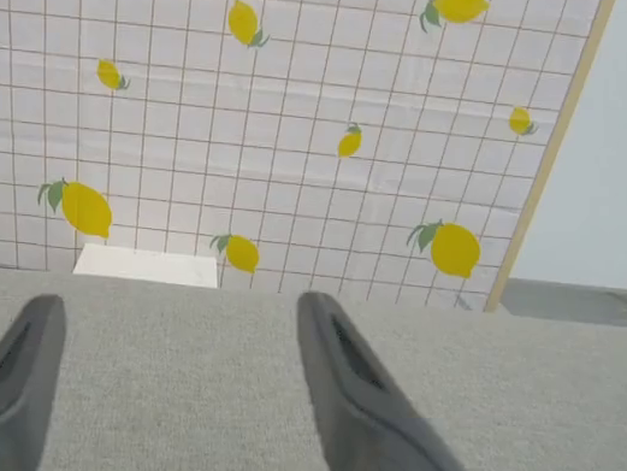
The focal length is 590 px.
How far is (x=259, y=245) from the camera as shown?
981 mm

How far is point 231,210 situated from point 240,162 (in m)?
0.08

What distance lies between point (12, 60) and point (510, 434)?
77.9 centimetres

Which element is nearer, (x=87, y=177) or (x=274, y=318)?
(x=274, y=318)

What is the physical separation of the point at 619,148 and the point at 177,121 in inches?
31.76

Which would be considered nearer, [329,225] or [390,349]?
[390,349]

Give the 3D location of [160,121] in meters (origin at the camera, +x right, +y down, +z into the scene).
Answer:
(-0.225, -0.173, 0.869)

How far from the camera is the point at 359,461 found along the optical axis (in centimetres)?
10.3

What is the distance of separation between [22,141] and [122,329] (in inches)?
23.70

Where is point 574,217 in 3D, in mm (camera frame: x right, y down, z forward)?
(475, -31, 1269)

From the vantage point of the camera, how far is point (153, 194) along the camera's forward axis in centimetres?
91.4

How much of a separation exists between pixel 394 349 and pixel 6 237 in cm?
74.1

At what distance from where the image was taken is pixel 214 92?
867mm

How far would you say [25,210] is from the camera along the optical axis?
34.88 inches

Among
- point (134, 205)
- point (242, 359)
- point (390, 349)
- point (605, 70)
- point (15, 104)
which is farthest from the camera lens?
point (605, 70)

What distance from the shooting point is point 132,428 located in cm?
28.4

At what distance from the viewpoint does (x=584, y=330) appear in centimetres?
51.4

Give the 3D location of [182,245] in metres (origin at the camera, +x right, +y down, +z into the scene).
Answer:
(-0.213, 0.013, 0.959)

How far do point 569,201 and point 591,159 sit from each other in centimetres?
8.3

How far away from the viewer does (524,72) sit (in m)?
0.94

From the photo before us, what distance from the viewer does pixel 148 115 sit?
33.89 inches

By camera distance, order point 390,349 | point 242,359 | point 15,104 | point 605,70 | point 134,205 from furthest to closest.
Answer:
point 605,70 → point 134,205 → point 15,104 → point 390,349 → point 242,359
